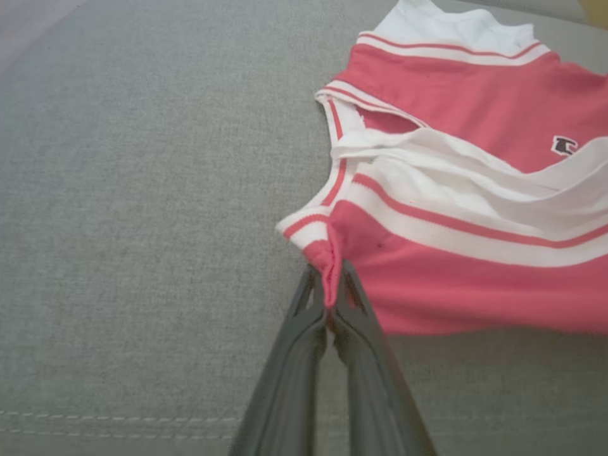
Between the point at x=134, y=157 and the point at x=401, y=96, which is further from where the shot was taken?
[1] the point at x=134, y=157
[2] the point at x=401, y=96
2
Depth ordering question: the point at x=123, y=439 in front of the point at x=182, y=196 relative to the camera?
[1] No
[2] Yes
2
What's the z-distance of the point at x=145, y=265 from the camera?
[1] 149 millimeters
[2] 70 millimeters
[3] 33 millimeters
1
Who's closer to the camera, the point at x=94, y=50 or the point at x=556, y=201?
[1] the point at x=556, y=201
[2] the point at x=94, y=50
1
